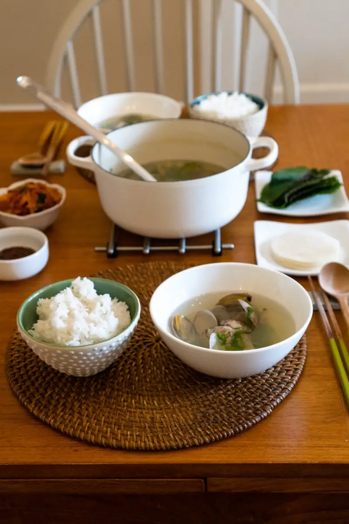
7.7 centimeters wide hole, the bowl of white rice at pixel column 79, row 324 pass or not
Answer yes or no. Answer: no
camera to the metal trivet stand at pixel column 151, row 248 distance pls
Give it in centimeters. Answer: 115.4 centimeters
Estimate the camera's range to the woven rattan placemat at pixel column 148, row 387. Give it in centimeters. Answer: 92.0 centimeters
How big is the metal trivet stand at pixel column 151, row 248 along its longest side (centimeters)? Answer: 19.5 centimeters
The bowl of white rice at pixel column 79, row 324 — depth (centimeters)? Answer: 89.9 centimeters
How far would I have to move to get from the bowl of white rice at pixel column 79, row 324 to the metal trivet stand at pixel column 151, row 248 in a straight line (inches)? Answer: 11.0 inches
